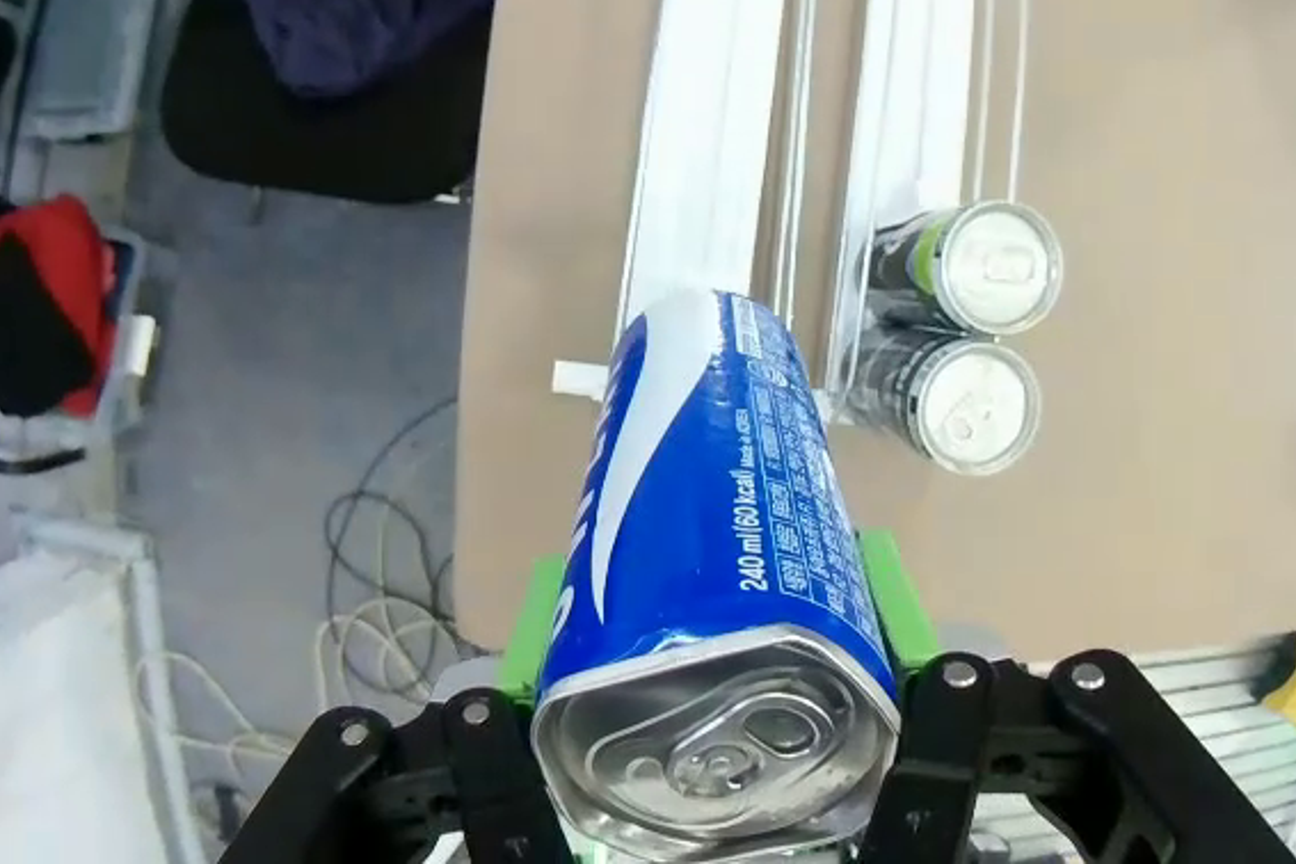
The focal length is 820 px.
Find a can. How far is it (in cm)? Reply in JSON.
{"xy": [979, 268], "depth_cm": 31.8}
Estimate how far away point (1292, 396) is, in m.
0.489
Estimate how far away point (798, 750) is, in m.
0.104
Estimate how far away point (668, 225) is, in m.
0.448
